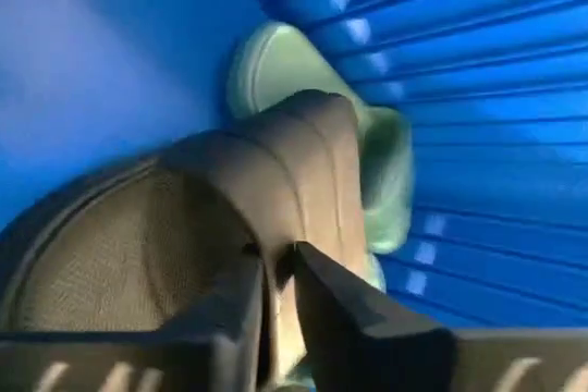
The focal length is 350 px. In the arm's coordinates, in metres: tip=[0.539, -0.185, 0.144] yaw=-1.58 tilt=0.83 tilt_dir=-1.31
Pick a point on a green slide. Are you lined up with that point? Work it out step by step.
Green slide: at (273, 54)
Going straight down, the gripper lands at: (277, 256)
Error right in the image ≈ 0.105 m
Error up in the image ≈ 0.090 m
Image right, in the arm's axes = (cos(yaw), sin(yaw)) = (cos(-1.58), sin(-1.58)) = (-0.009, -1.000)
Image up, in the arm's axes = (-sin(yaw), cos(yaw)) = (1.000, -0.009)
Move = error right × image right + error up × image up = 0.105 × (-0.009, -1.000) + 0.090 × (1.000, -0.009) = (0.089, -0.106) m
Goal = tip + move = (0.539, -0.185) + (0.089, -0.106) = (0.628, -0.291) m
Distance to move = √(0.089² + (-0.106)²) = 0.138 m
Lined up (within 0.02 m)? 0.138 ≥ 0.02, so no
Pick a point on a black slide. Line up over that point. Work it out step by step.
Black slide: at (111, 240)
Going straight down, the gripper lands at: (277, 256)
Error right in the image ≈ -0.015 m
Error up in the image ≈ -0.008 m, ignoring height (the point only appears above the landing spot because of the viewpoint)
Image right, in the arm's axes = (cos(yaw), sin(yaw)) = (cos(-1.58), sin(-1.58)) = (-0.009, -1.000)
Image up, in the arm's axes = (-sin(yaw), cos(yaw)) = (1.000, -0.009)
Move = error right × image right + error up × image up = -0.015 × (-0.009, -1.000) + (-0.008) × (1.000, -0.009) = (-0.008, 0.015) m
Goal = tip + move = (0.539, -0.185) + (-0.008, 0.015) = (0.531, -0.170) m
Distance to move = √((-0.008)² + 0.015²) = 0.017 m
Already lined up (within 0.02 m)? 0.017 < 0.02, so yes
